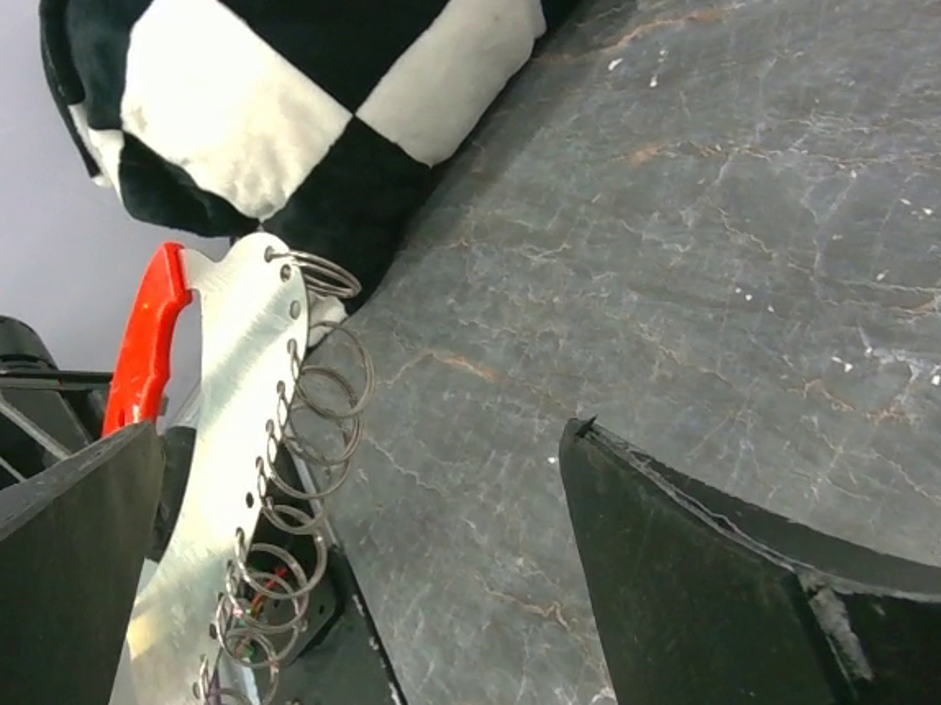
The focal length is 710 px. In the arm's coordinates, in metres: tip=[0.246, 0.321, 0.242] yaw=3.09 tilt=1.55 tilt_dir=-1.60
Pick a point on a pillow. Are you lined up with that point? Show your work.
Pillow: pixel (276, 84)
Going straight down, the gripper lands at: (793, 646)
Offset right in the image ≈ -0.146 m
Offset up in the image ≈ 0.371 m
Image right, in the arm's axes = (cos(yaw), sin(yaw)) = (cos(3.09), sin(3.09)) = (-0.999, 0.052)
Image up, in the arm's axes = (-sin(yaw), cos(yaw)) = (-0.052, -0.999)
Move = offset right × image right + offset up × image up = -0.146 × (-0.999, 0.052) + 0.371 × (-0.052, -0.999) = (0.127, -0.378) m
New position = tip + move = (0.246, 0.321) + (0.127, -0.378) = (0.373, -0.057) m
Length of the move = √(0.127² + (-0.378)²) = 0.399 m
Lined up (within 0.02 m)? 0.399 ≥ 0.02, so no
